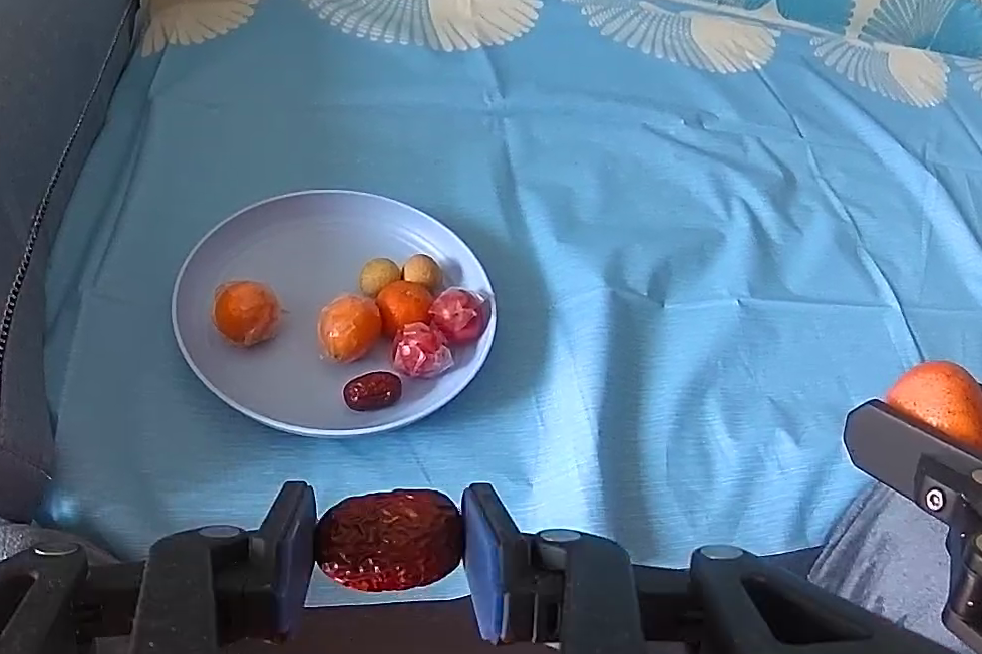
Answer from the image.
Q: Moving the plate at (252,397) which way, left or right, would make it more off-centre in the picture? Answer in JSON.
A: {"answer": "left"}
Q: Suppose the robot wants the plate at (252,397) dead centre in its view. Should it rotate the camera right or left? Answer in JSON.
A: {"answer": "left"}
